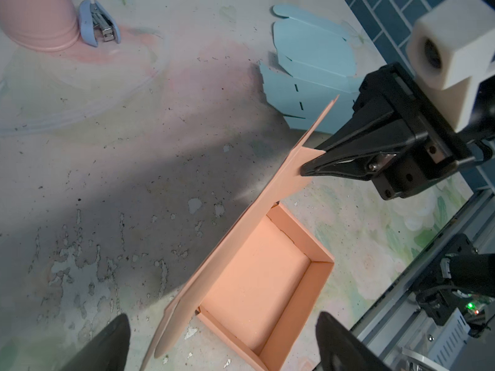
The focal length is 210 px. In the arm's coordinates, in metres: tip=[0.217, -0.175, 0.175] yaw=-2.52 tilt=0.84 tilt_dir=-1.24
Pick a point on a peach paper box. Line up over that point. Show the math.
Peach paper box: pixel (251, 291)
Spot straight below the gripper: (174, 296)
Gap right in the picture ≈ 0.098 m
Gap up in the picture ≈ 0.003 m
Picture right, in the arm's axes = (cos(yaw), sin(yaw)) = (cos(-2.52), sin(-2.52)) = (-0.813, -0.582)
Picture up, in the arm's axes = (-sin(yaw), cos(yaw)) = (0.582, -0.813)
Move = gap right · picture right + gap up · picture up = 0.098 · (-0.813, -0.582) + 0.003 · (0.582, -0.813) = (-0.078, -0.059) m
Target = tip + move = (0.217, -0.175) + (-0.078, -0.059) = (0.139, -0.234) m
Distance to move = √((-0.078)² + (-0.059)²) = 0.098 m
Lined up before moving (within 0.02 m)? 0.098 ≥ 0.02, so no
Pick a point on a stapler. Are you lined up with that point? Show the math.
Stapler: pixel (94, 16)
Spot straight below the gripper: (174, 296)
Gap right in the picture ≈ -0.139 m
Gap up in the picture ≈ 0.350 m
Picture right, in the arm's axes = (cos(yaw), sin(yaw)) = (cos(-2.52), sin(-2.52)) = (-0.813, -0.582)
Picture up, in the arm's axes = (-sin(yaw), cos(yaw)) = (0.582, -0.813)
Move = gap right · picture right + gap up · picture up = -0.139 · (-0.813, -0.582) + 0.350 · (0.582, -0.813) = (0.317, -0.204) m
Target = tip + move = (0.217, -0.175) + (0.317, -0.204) = (0.534, -0.379) m
Distance to move = √(0.317² + (-0.204)²) = 0.377 m
Lined up (within 0.02 m)? 0.377 ≥ 0.02, so no
